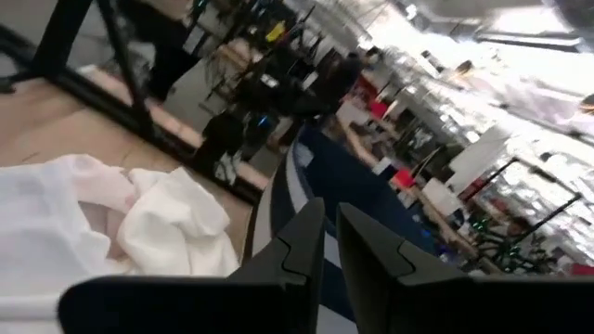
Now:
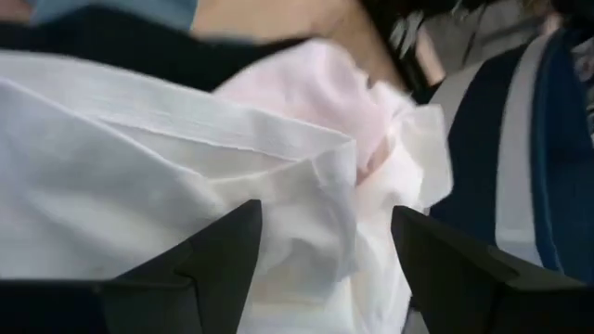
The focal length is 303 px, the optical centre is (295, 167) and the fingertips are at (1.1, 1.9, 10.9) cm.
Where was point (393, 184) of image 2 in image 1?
[147, 209]
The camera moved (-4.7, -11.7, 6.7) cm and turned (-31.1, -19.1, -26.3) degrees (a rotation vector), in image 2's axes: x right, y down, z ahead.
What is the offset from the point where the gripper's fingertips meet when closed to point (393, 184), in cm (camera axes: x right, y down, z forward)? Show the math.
Match in image 1: (147, 209)
Lens distortion: small
Corrected for the turn = (147, 209) rotated by (31.1, 19.1, 26.3) degrees = (282, -6)
Disparity in y = -6 - 184 = -190 px
Pixels from centre = -6 - 167 = -173 px
Depth = (focal length * move down - pixels from centre * move ahead) / disparity = (303 * (-11.7) - (-173) * 6.7) / (-190) = (-3545.1 - (-1159.1)) / (-190) = -2386 / (-190) = 12.6 cm
Right of the camera = (x - centre x) * depth / focal length = (393 - 295) * 12.6 / 303 = 4.1 cm
Down from the camera = (y - centre y) * depth / focal length = (184 - 167) * 12.6 / 303 = 0.7 cm
Offset = (right, down, depth) - fingertips = (4.1, 0.7, 12.6) - (1.1, 1.9, 10.9) = (3.0, -1.2, 1.7) cm
Is that point where the fingertips would close? no
